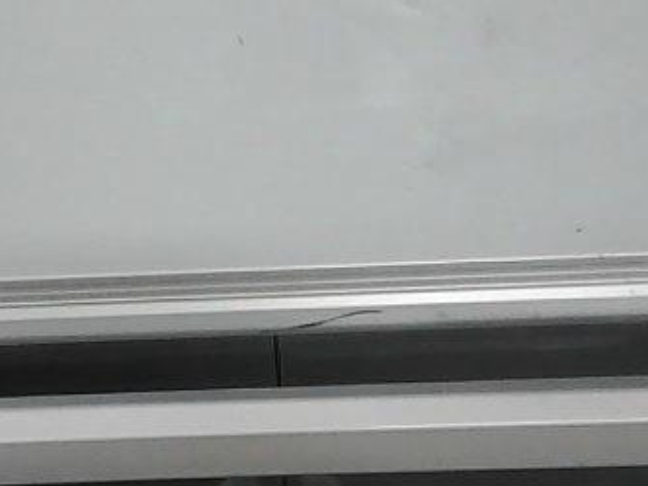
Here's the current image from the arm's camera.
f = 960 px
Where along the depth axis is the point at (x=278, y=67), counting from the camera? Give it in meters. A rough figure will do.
roughly 0.22 meters
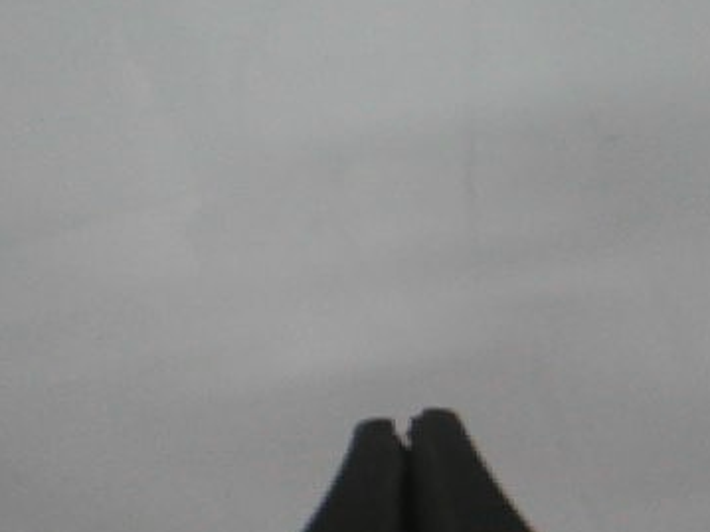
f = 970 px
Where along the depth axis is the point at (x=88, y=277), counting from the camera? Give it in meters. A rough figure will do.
roughly 0.25 meters
